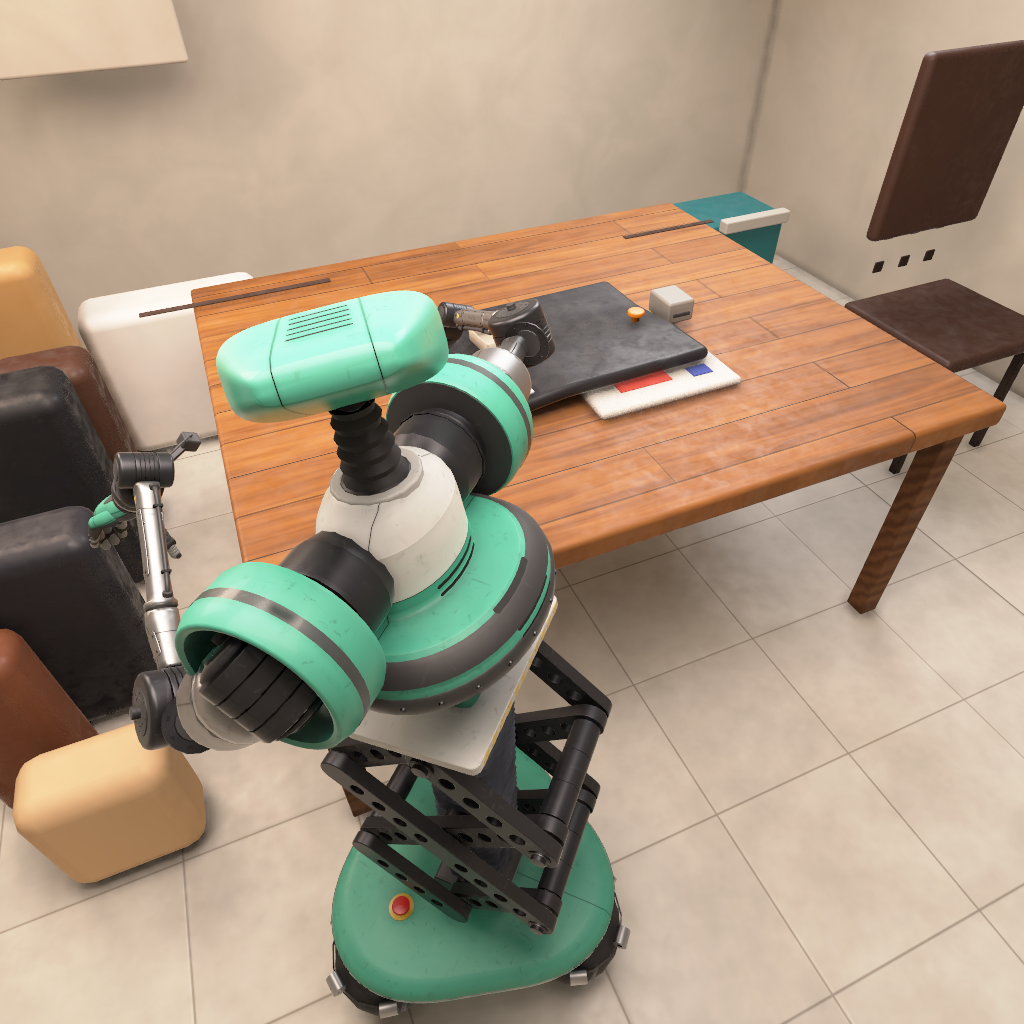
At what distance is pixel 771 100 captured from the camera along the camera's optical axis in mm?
3790

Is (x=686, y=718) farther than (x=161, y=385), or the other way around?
(x=161, y=385)

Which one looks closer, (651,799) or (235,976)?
(235,976)

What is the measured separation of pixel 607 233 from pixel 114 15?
1755 mm

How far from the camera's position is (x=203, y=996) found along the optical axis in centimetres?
145.5

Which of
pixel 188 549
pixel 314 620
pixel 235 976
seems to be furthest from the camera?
pixel 188 549

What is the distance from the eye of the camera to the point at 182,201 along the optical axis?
3.10 m

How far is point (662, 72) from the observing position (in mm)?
3577

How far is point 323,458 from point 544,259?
3.704 ft

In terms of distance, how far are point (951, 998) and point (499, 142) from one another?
3.59 meters

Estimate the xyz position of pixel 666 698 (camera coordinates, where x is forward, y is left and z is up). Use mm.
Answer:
(1948, -425, -513)

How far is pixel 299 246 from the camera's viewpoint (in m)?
3.42

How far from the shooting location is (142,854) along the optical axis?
1592 millimetres

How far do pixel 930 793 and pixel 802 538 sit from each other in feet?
2.91

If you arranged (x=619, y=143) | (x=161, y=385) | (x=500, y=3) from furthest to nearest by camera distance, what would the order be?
(x=619, y=143), (x=500, y=3), (x=161, y=385)

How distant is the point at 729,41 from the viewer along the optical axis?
11.852 feet

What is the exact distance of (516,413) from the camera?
2.938 feet

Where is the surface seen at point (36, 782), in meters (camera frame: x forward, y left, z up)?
(1.442, 0.968, -0.550)

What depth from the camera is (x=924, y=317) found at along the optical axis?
2473 millimetres

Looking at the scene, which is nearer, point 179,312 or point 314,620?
point 314,620

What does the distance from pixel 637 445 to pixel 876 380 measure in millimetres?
656

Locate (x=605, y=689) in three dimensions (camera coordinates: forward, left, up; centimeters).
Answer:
(197.2, -26.0, -49.4)

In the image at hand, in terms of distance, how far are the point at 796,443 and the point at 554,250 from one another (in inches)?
45.31
